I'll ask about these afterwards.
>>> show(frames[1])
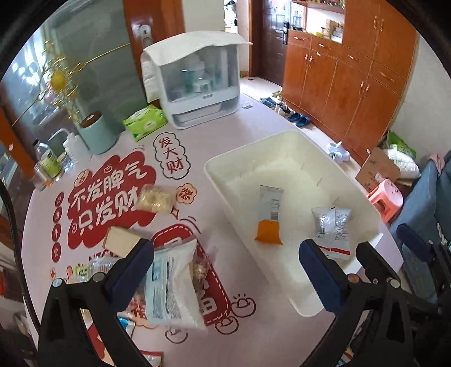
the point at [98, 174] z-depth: 42.5 cm
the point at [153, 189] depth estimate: 34.8 cm
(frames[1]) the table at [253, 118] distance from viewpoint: 52.8 cm
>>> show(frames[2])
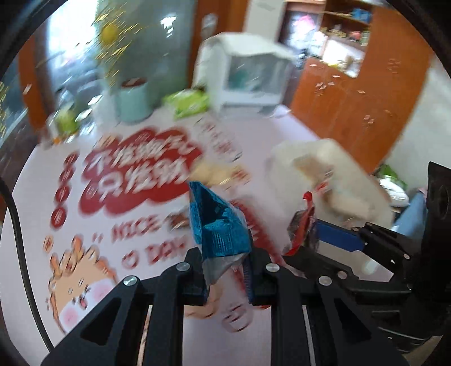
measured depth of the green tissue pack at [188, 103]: 47.9 cm
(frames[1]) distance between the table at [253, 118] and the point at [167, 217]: 40.6 cm
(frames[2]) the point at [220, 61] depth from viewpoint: 38.6 cm
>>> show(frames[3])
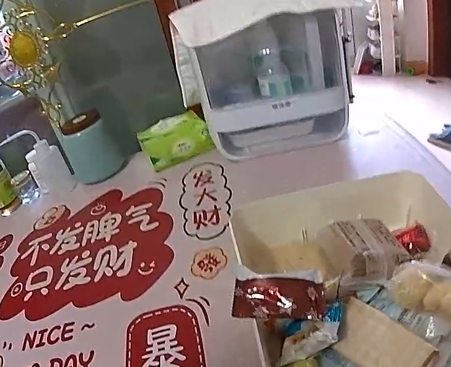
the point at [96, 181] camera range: 74.5 cm
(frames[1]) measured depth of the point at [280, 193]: 34.6 cm
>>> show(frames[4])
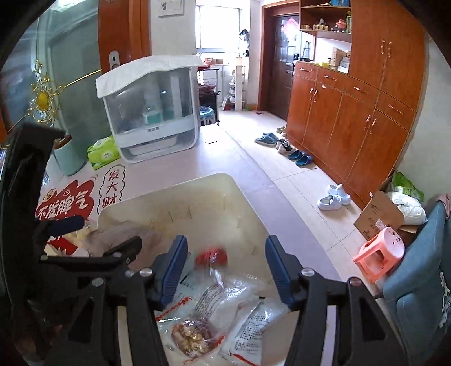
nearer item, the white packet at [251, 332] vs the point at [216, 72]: the white packet at [251, 332]
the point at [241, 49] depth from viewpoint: 215.1 cm
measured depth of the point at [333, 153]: 136.2 cm
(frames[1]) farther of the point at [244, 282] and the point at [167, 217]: the point at [167, 217]
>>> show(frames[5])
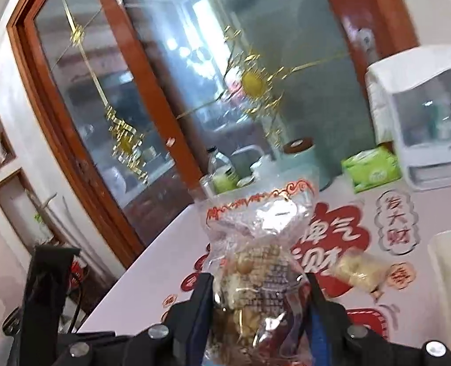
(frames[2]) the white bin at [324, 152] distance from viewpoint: 42.4 cm
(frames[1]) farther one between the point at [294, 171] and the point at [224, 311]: the point at [294, 171]
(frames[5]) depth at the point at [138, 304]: 56.4 cm
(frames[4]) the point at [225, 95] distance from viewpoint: 268.9 cm
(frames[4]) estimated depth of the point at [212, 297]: 17.5 cm
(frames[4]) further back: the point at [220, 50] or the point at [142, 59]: the point at [220, 50]
